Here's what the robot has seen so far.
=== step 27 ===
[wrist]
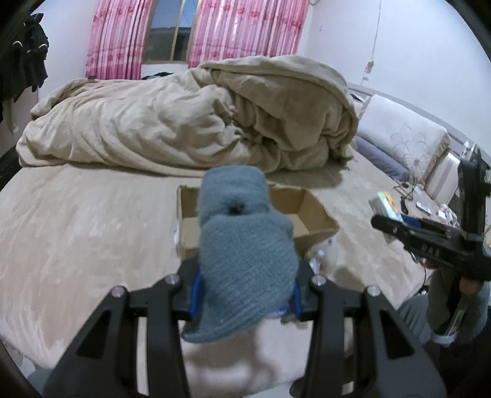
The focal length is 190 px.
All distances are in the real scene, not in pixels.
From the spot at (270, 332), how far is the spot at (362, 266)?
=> 23.7 centimetres
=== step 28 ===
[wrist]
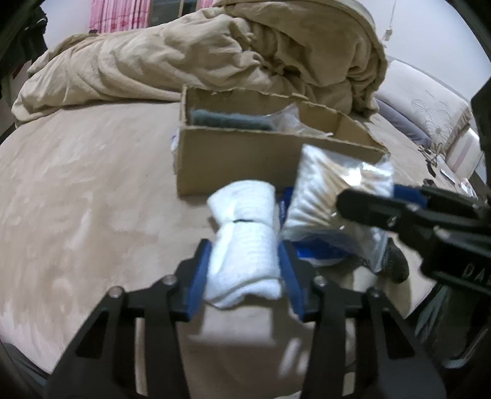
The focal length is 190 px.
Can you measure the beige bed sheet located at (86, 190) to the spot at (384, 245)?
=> 26.2 centimetres
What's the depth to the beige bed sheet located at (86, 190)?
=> 13.8 centimetres
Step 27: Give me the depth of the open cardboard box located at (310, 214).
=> 36.7 centimetres
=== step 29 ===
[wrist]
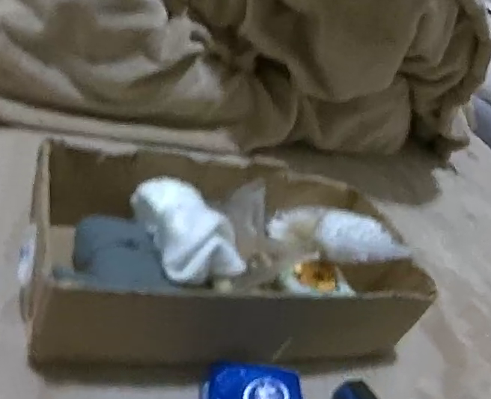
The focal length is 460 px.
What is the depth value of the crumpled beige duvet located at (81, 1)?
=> 36.5 centimetres
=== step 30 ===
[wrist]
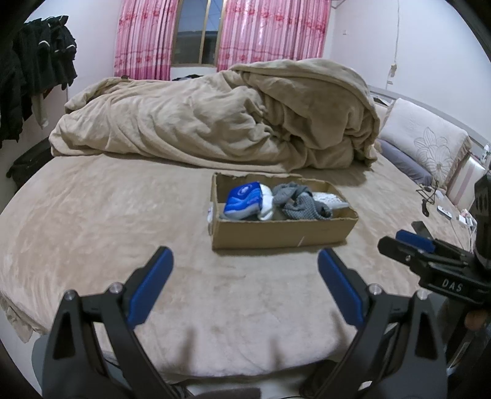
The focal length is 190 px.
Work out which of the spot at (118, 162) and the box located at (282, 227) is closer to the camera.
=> The box located at (282, 227)
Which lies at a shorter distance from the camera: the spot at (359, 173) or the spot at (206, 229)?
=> The spot at (206, 229)
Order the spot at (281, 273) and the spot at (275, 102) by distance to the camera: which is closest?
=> The spot at (281, 273)
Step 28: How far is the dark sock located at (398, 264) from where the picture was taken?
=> 13.3 centimetres
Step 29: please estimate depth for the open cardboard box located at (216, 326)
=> 22.4 centimetres
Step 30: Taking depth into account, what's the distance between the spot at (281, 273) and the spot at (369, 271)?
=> 17.7 centimetres
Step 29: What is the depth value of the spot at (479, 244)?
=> 57.4 centimetres
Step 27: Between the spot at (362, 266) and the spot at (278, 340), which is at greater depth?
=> The spot at (362, 266)
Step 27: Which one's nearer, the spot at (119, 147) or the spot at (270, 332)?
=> The spot at (270, 332)
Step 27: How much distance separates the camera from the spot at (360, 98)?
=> 135.3 centimetres
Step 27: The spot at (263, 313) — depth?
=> 7.5 centimetres
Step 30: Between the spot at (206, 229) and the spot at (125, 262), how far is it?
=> 14.6 centimetres
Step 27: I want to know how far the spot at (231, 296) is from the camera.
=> 7.8 centimetres
